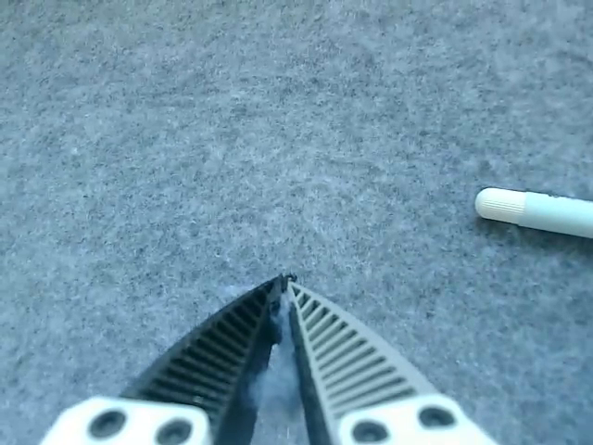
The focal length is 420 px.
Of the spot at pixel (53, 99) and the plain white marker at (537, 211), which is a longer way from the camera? The spot at pixel (53, 99), I'd say.
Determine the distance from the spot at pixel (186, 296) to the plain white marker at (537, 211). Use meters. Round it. Roughly 0.14 meters.
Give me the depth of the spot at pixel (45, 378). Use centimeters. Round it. Maybe 17 centimeters.
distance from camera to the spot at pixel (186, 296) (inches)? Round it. 7 inches from the camera.
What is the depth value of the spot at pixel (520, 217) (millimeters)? Roughly 149 millimeters.
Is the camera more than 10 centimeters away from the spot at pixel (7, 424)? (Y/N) Y
